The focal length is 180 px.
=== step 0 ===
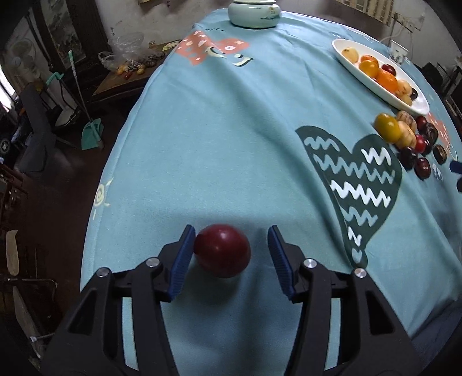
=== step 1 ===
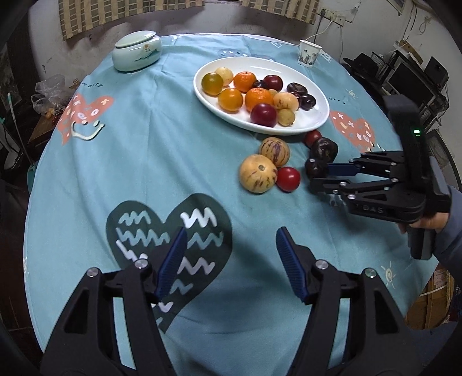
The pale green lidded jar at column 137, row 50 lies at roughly 28 centimeters from the camera.
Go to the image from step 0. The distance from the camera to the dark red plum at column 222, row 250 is 10 centimeters.
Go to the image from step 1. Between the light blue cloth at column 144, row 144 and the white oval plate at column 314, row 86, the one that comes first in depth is the light blue cloth.
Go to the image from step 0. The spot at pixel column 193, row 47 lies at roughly 24 centimeters from the camera.
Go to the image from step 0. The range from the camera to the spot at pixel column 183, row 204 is 14 centimeters.
